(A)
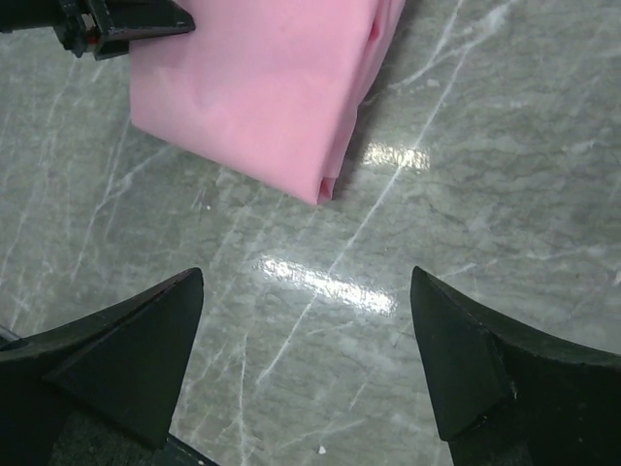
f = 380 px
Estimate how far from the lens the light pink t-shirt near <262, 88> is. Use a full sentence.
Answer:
In camera coordinates, the light pink t-shirt near <262, 88> has a depth of 29.5 centimetres.
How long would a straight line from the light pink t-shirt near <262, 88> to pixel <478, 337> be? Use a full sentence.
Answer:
The actual distance between the light pink t-shirt near <262, 88> and pixel <478, 337> is close to 26.2 centimetres.
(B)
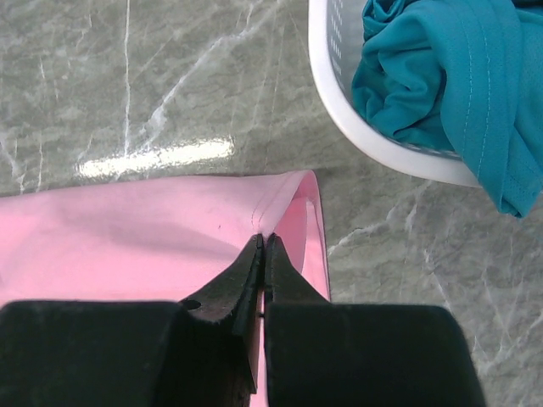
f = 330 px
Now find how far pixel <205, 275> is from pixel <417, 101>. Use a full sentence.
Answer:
Pixel <417, 101> and pixel <205, 275> sit about 20.3 centimetres from each other.
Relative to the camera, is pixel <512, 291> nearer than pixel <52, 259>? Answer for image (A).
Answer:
Yes.
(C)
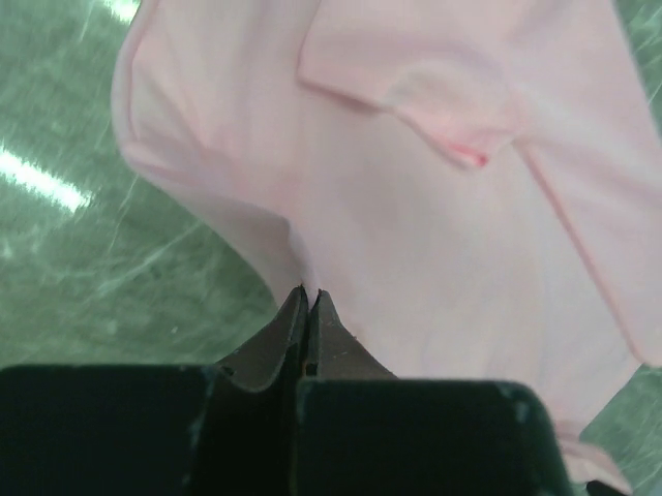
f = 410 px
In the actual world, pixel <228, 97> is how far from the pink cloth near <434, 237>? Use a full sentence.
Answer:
A string stretched from pixel <228, 97> to the pink cloth near <434, 237> would measure 17.2 centimetres.
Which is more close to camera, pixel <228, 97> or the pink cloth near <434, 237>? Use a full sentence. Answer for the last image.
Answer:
Of pixel <228, 97> and the pink cloth near <434, 237>, the shallower in depth is pixel <228, 97>.
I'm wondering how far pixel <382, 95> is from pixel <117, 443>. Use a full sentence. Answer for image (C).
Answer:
In the real scene, pixel <117, 443> and pixel <382, 95> are separated by 25.1 centimetres, point to point.
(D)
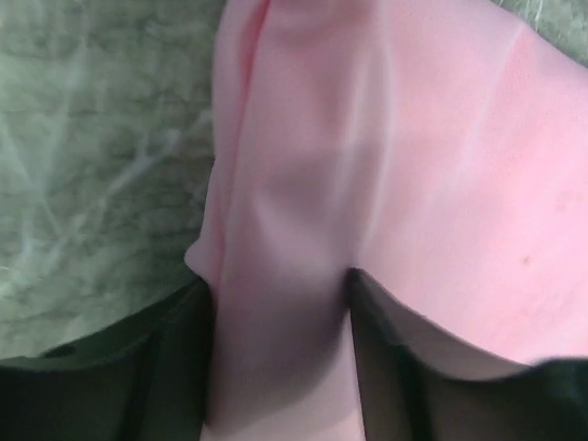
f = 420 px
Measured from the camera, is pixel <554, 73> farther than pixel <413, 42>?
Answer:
Yes.
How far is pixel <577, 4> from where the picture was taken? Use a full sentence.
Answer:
The distance between the lens and pixel <577, 4> is 17.9 centimetres.
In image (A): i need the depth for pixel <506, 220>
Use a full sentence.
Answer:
The range from the camera to pixel <506, 220> is 25.8 centimetres.
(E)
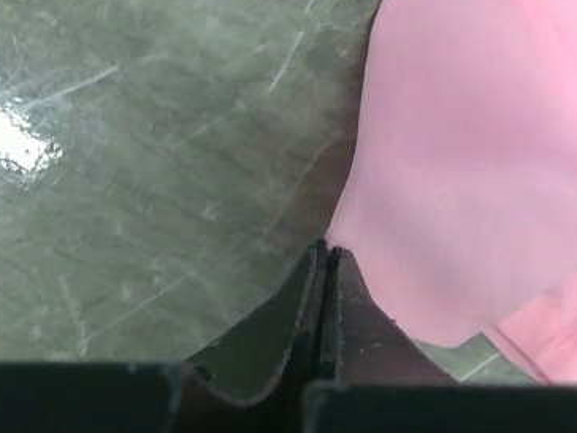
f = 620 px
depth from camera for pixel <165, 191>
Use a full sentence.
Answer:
Along the camera's viewing axis, pixel <165, 191> is 18.5 centimetres out.
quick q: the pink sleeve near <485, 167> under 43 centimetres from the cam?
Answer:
Yes.
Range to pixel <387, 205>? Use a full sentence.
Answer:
Judging by eye, pixel <387, 205> is 19.8 centimetres from the camera.
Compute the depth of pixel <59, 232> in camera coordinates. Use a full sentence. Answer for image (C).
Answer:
In camera coordinates, pixel <59, 232> has a depth of 20.8 centimetres.
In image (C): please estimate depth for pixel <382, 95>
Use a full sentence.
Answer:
The camera's distance to pixel <382, 95> comes out to 25.0 centimetres.
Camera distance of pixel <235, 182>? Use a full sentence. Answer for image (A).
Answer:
Along the camera's viewing axis, pixel <235, 182> is 35.7 centimetres out.
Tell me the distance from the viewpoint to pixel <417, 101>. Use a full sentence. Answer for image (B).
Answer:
Pixel <417, 101> appears at a camera distance of 19.5 centimetres.
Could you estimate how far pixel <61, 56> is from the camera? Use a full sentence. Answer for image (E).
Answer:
Pixel <61, 56> appears at a camera distance of 16.7 centimetres.
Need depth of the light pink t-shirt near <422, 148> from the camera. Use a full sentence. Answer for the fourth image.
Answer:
The light pink t-shirt near <422, 148> has a depth from the camera of 14.2 centimetres.
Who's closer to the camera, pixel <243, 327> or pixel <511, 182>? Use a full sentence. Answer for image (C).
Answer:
Of pixel <243, 327> and pixel <511, 182>, the one in front from the camera's view is pixel <243, 327>.
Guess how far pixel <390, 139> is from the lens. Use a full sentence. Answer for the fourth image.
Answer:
Pixel <390, 139> lies at roughly 13.2 centimetres from the camera.
